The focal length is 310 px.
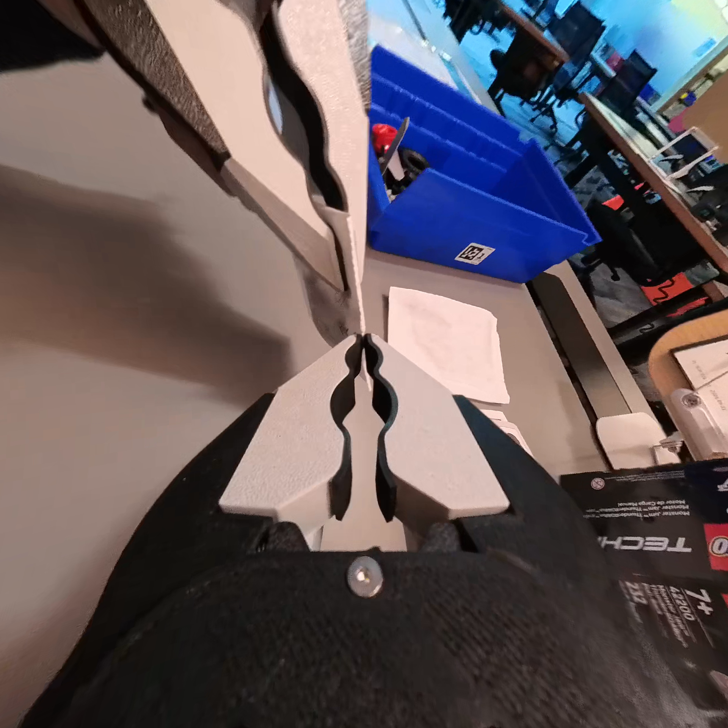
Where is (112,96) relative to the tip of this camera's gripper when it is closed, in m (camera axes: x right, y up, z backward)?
(-0.223, 0.222, -0.118)

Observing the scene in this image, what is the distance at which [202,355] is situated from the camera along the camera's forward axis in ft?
0.68

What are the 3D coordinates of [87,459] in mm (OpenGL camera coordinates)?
(-144, -50, -159)

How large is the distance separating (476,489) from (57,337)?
23.4 centimetres

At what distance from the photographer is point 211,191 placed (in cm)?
27.4

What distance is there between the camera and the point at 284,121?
138mm

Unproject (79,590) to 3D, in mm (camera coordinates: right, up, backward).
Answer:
(-129, -103, -138)

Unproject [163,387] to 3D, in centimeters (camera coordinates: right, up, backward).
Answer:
(-12.4, -1.5, -18.9)

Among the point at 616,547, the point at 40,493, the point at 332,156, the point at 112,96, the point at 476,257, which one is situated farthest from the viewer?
the point at 476,257

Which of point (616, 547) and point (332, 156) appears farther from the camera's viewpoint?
point (616, 547)

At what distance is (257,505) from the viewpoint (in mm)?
64

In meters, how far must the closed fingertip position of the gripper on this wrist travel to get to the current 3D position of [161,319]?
0.15

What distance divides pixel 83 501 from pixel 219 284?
0.516 feet

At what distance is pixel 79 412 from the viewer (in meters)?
0.17

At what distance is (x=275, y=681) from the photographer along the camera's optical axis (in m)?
0.04

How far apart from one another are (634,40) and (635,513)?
7.37 metres

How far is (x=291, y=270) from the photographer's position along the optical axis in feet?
0.90

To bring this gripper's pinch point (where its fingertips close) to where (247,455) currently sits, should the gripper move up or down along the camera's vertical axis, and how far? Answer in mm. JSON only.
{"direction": "down", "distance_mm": 37}

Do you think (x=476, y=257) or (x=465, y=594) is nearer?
(x=465, y=594)

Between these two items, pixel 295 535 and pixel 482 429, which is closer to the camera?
pixel 295 535

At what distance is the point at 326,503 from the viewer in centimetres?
7.1

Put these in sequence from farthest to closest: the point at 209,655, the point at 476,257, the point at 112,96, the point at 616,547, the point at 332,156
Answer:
the point at 476,257 > the point at 112,96 > the point at 616,547 > the point at 332,156 > the point at 209,655

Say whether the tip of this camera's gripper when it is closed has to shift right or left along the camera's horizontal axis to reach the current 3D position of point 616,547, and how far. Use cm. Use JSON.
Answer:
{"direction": "right", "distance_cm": 18.7}

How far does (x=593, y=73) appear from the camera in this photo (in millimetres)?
3686

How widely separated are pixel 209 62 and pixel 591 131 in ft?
7.46

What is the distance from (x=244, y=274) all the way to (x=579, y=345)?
1.542 feet

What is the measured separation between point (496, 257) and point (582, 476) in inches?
10.32
